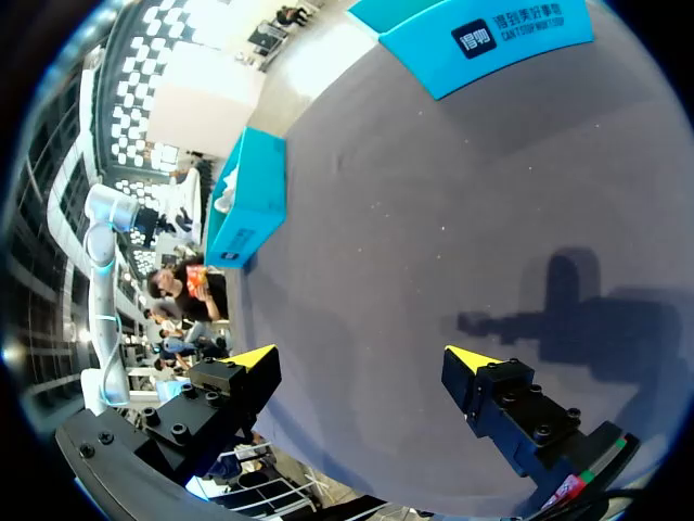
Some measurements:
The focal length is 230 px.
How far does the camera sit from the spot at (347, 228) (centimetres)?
37.4
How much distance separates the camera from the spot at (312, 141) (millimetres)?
488
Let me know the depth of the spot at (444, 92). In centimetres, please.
25.1
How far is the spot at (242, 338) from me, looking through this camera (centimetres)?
71.3
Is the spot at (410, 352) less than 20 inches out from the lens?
yes
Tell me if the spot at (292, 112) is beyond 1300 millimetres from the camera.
yes
